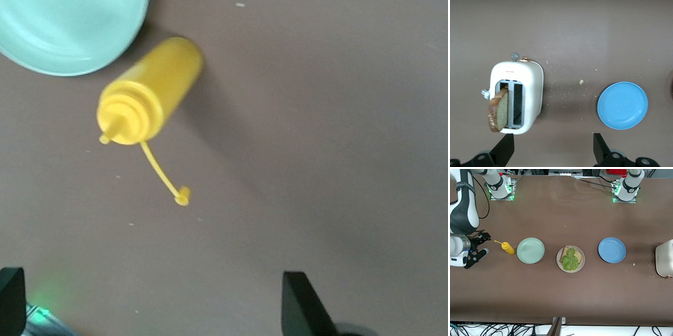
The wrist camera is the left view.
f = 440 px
Find how much the yellow mustard bottle at <150, 91> is above or below the end effector axis, per the wrist camera. Measure in millimetres. Roughly is fine. Answer in JSON. Positive means up.
Answer:
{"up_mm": 63}
Is the yellow mustard bottle at <150, 91> leftward or rightward of the gripper? Answer in JSON.
Answer:
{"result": "left"}
What is the projected distance from the fingertips to the yellow mustard bottle at <150, 91> along the approach direction (millimetres)? Roughly is fine. Answer in JSON.
Answer:
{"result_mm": 152}
